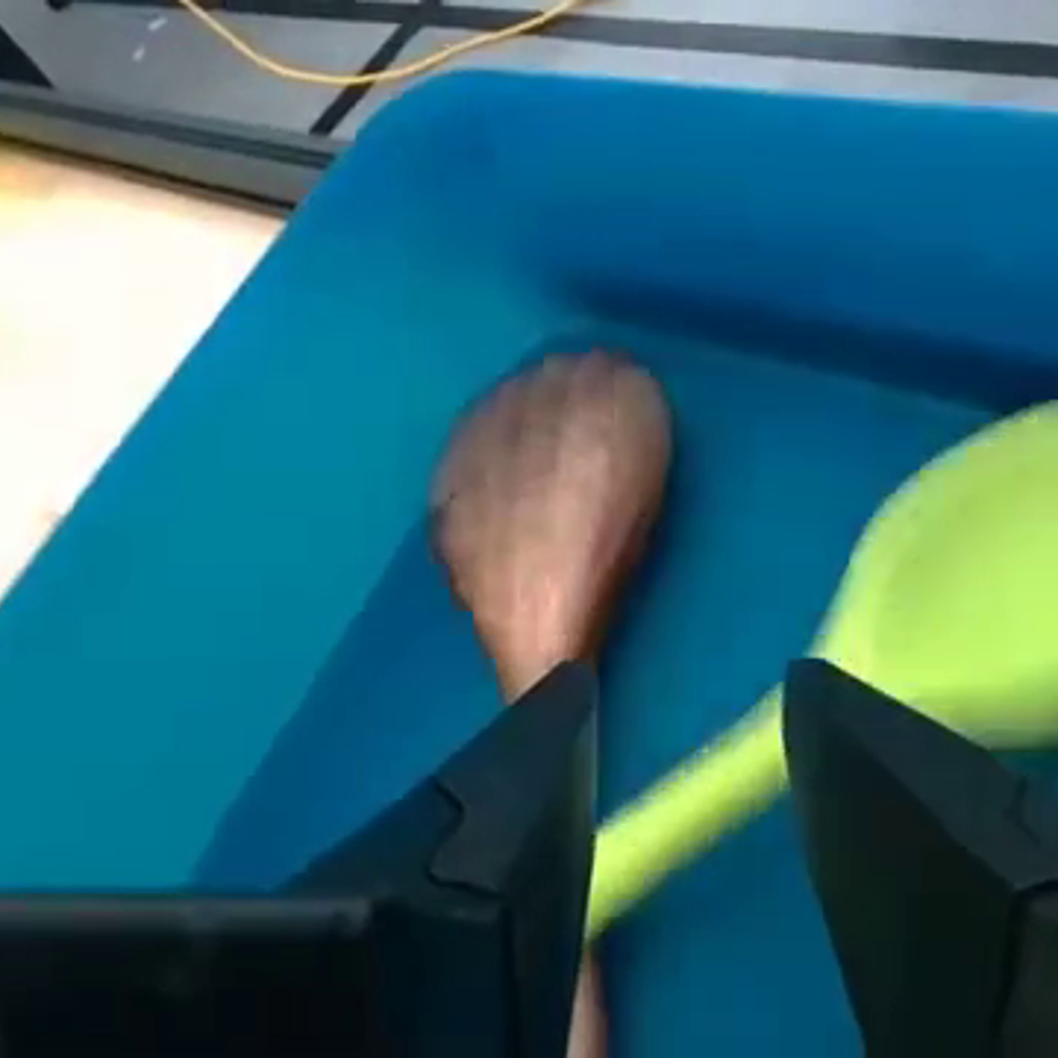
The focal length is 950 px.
(1) If you listed the objects in the order a Hebrew reader scans a line, which comes last, the wooden spoon located at [553, 465] or the yellow spatula located at [1038, 574]?
Solution: The wooden spoon.
(2) Which direction would be a mistaken instruction for sliding from the wooden spoon located at [553, 465] over to the yellow spatula located at [1038, 574] in this image, right or left?
Solution: Left.
